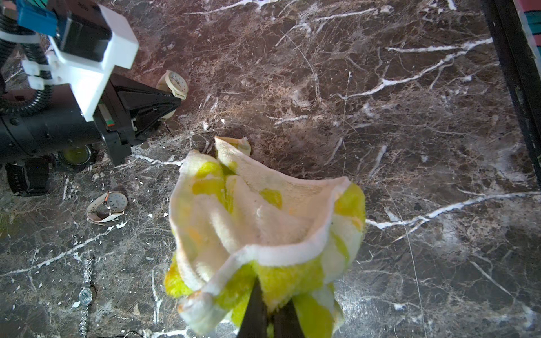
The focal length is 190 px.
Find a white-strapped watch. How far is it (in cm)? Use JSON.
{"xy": [113, 198], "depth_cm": 29.6}
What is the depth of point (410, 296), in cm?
21.6
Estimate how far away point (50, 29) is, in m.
0.132
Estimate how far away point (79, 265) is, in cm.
31.8
